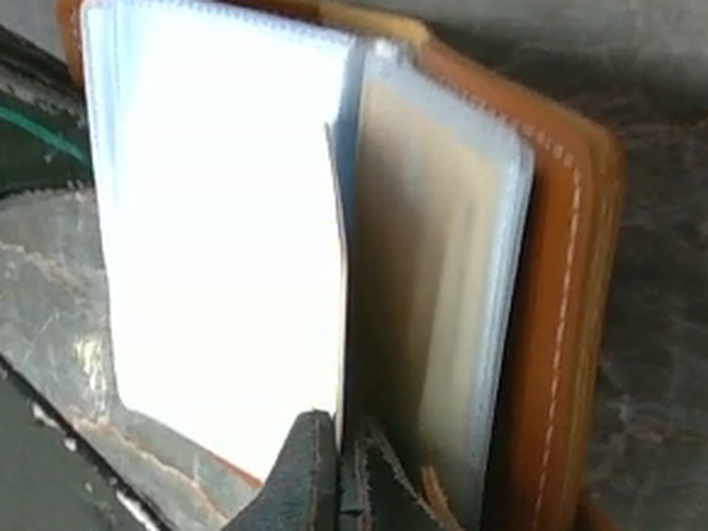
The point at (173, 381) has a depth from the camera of 20.2 centimeters.
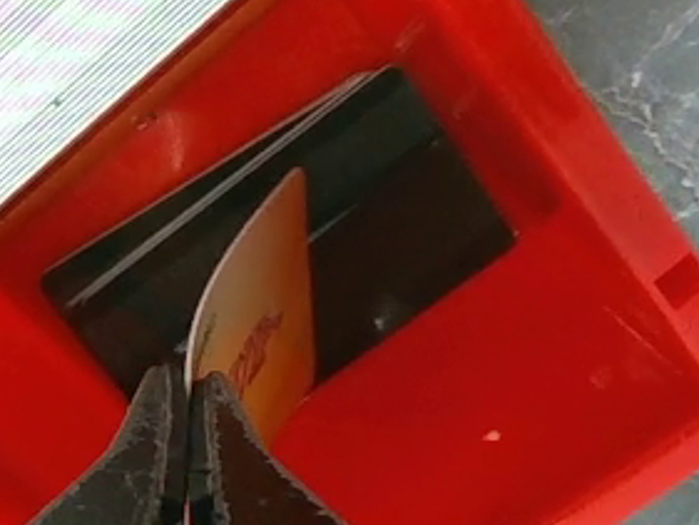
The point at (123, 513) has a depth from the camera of 8.8 centimeters.
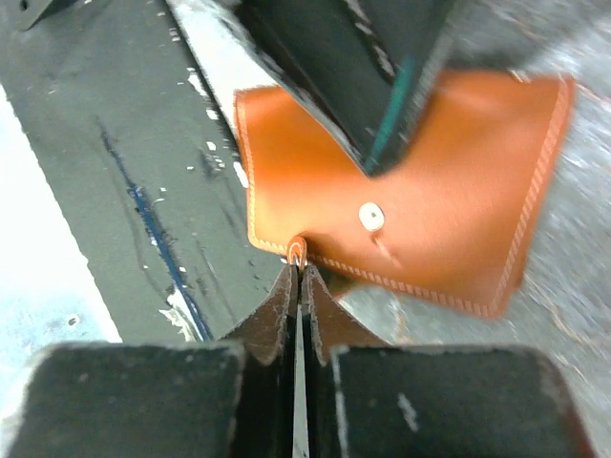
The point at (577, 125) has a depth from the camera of 12.3 centimeters.
